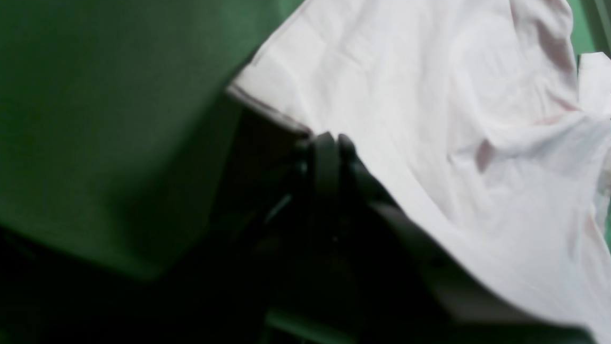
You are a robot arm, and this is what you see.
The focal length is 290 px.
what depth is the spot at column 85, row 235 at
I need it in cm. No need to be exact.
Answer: 15 cm
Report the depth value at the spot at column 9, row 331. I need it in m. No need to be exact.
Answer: 0.14 m
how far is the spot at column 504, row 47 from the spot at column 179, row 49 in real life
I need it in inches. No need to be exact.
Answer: 13 in
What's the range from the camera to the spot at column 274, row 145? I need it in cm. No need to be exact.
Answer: 19 cm
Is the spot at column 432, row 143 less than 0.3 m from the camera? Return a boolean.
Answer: true
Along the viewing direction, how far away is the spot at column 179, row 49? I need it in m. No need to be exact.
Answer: 0.16 m
